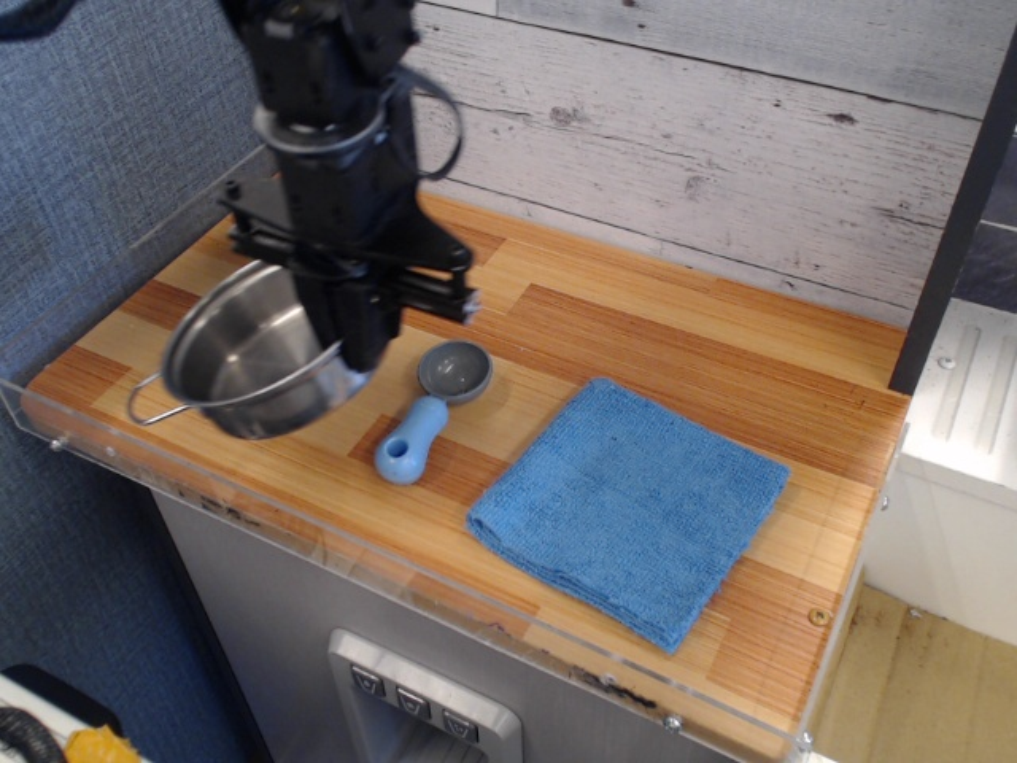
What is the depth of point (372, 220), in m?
0.33
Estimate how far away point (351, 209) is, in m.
0.32
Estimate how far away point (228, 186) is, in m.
0.35
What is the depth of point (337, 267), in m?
0.35
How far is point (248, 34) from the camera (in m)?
0.28
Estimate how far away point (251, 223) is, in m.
0.37
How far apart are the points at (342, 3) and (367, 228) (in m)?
0.08
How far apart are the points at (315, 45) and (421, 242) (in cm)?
7.7
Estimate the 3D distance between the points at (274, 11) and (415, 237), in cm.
8.6
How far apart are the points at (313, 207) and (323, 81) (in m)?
0.05
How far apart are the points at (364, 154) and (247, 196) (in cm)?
5.9
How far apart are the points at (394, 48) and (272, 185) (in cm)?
8.1
